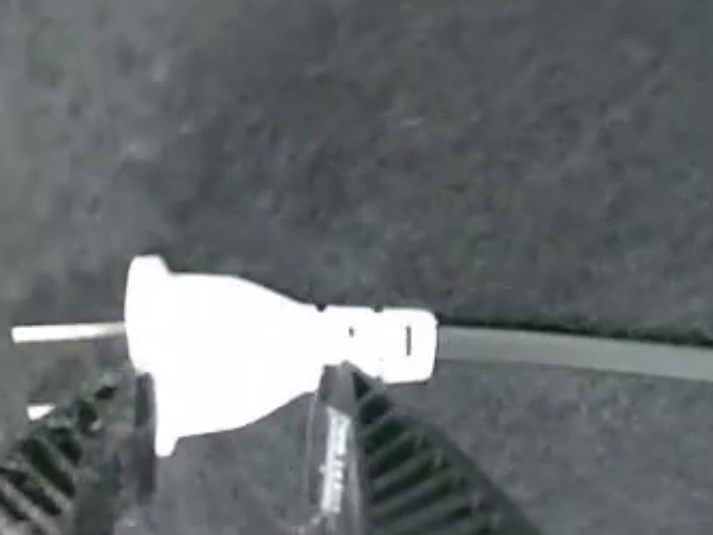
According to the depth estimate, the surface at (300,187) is 111 millimeters from the camera.
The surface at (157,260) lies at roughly 114 millimeters from the camera.
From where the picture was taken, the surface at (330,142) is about 109 millimeters away.
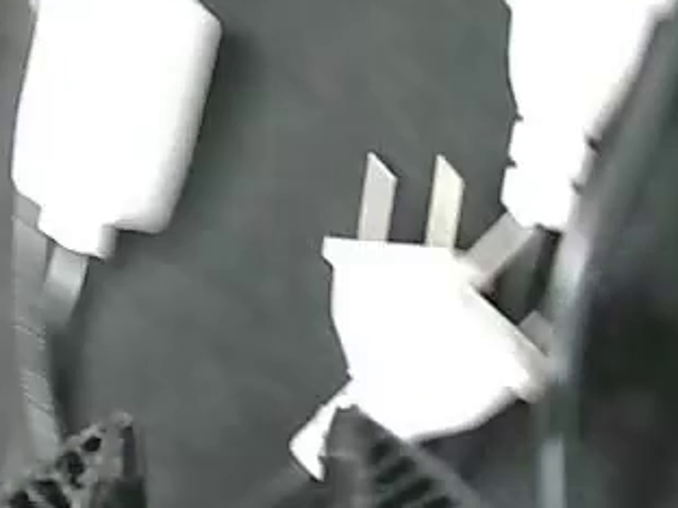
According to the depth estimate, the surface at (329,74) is 196 millimeters from the camera.
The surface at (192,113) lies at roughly 206 millimeters from the camera.
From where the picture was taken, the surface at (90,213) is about 207 millimeters away.
